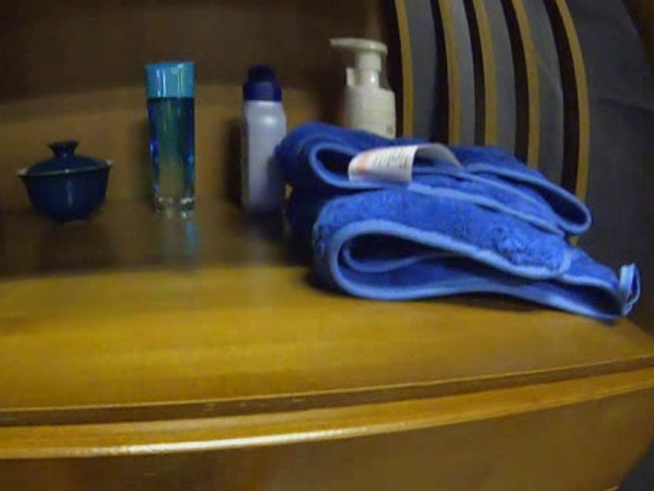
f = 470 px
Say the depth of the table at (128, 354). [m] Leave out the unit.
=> 0.132
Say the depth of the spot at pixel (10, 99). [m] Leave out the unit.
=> 0.362
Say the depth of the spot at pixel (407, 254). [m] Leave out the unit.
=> 0.208
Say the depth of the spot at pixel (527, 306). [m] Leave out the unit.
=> 0.223
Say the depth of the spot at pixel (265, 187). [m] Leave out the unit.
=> 0.361
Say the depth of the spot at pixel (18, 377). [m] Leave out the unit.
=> 0.110
